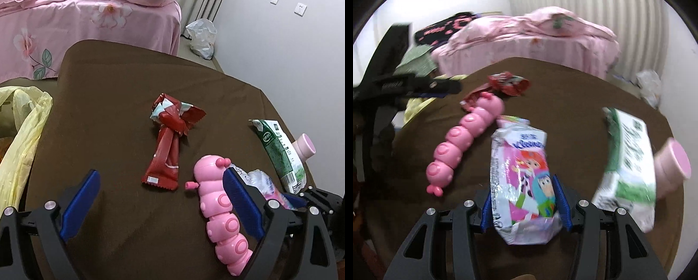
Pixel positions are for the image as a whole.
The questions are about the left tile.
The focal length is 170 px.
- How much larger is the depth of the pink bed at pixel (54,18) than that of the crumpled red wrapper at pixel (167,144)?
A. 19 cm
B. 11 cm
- B
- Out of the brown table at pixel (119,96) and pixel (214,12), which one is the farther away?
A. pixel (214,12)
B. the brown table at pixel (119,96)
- A
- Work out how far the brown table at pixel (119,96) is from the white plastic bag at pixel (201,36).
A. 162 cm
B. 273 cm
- A
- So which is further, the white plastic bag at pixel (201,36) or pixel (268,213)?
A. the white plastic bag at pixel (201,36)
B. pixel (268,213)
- A
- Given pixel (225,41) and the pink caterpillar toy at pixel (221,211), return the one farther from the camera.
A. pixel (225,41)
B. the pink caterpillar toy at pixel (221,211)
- A
